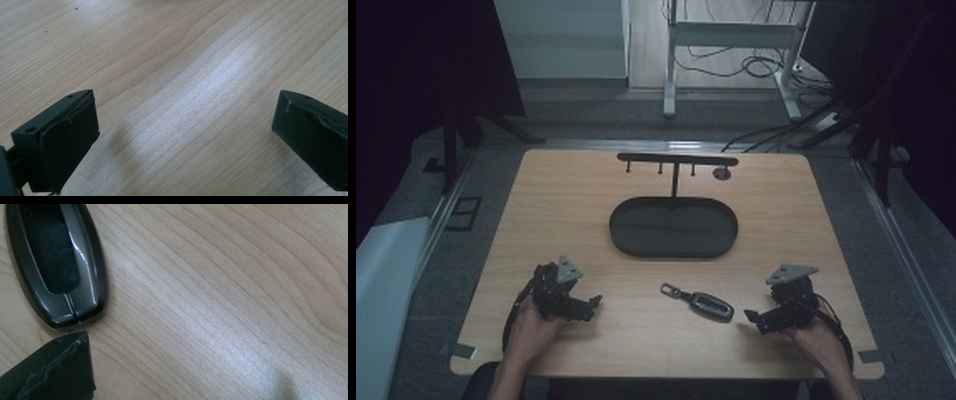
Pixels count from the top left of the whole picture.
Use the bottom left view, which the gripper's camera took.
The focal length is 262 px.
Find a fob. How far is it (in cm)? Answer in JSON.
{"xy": [57, 252], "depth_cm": 12.1}
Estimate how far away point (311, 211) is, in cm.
15.8
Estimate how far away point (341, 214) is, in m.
0.159
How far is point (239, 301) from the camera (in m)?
0.135
